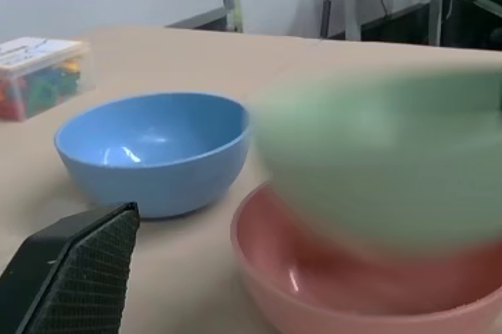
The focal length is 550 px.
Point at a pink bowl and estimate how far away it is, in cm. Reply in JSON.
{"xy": [305, 273], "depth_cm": 29.6}
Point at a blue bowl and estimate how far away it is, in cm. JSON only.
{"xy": [167, 151], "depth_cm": 44.2}
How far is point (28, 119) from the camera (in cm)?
56.4
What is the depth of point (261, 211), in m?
0.28
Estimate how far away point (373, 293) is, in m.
0.28
